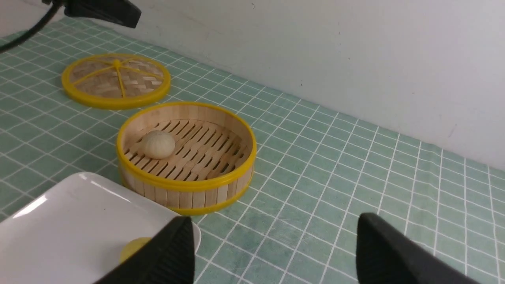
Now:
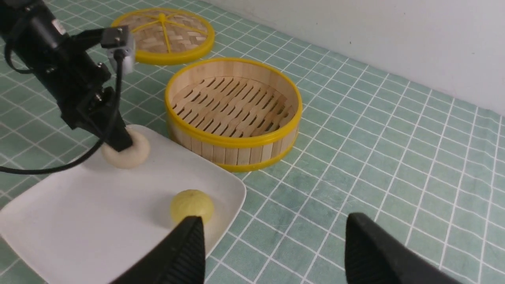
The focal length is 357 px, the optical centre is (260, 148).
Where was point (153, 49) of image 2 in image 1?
[107, 94]
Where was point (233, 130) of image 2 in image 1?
[188, 173]
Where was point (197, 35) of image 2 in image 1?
[153, 80]
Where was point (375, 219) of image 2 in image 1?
[330, 255]
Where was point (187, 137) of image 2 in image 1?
[139, 183]
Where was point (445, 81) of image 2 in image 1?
[389, 118]
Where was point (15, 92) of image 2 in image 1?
out of view
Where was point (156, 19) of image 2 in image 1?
[111, 64]
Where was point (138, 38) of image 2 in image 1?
[92, 83]
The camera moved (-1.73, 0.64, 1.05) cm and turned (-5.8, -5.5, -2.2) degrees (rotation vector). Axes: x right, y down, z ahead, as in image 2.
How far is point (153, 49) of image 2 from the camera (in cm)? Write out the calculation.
Match in image 1: (107, 94)
Lens distortion: small
Without the rotation = (107, 94) rotated by (5.8, 5.5, 2.2) degrees = (146, 54)
Parallax in x = 146 - 153 = -7 px, too small to triangulate
Depth ~ 73.9 cm
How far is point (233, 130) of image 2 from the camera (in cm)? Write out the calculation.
Match in image 1: (188, 173)
Lens distortion: small
Without the rotation = (188, 173) rotated by (5.8, 5.5, 2.2) degrees = (223, 135)
Parallax in x = 223 - 233 = -10 px
Pixels from centre = 223 - 260 = -37 px
Depth = (focal length * move right - pixels from centre * move ahead) / parallax = (357 * (-1.73) - (-37) * 1.05) / (-10) = (-617.61 - (-38.85)) / (-10) = -578.76 / (-10) = 57.9 cm
